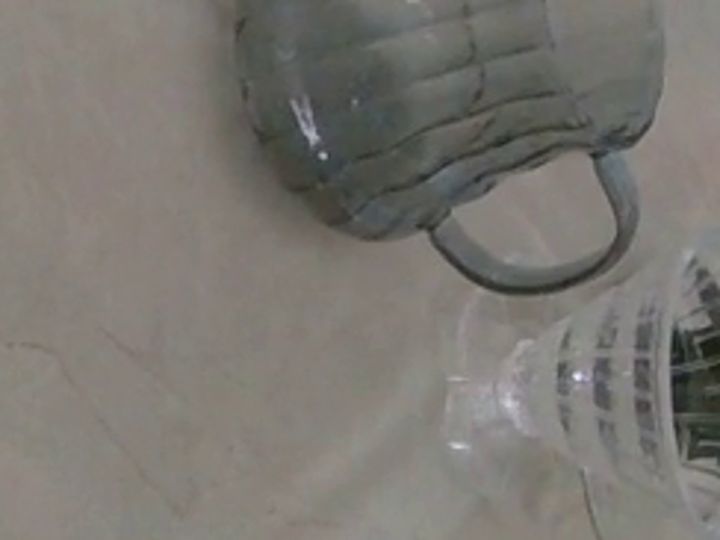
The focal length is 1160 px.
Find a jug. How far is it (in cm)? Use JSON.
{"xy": [435, 39], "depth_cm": 29.7}
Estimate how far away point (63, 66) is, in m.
0.292
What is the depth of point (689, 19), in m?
0.601
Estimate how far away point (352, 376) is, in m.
0.367
